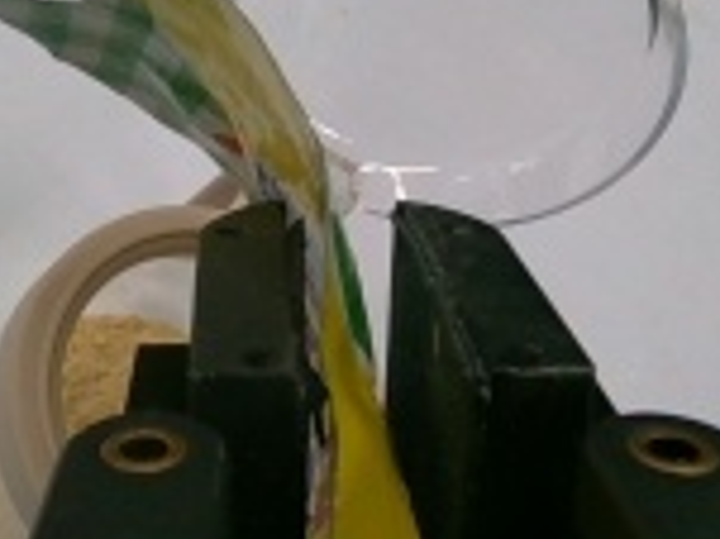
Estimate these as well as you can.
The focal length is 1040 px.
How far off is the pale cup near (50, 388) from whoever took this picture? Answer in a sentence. From the viewpoint of this photo, the pale cup near (50, 388) is 183 millimetres away.
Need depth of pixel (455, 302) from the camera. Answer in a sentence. The distance between the camera and pixel (455, 302) comes out to 91 millimetres.
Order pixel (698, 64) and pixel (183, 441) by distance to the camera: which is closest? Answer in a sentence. For pixel (698, 64) versus pixel (183, 441), closer to the camera is pixel (183, 441).
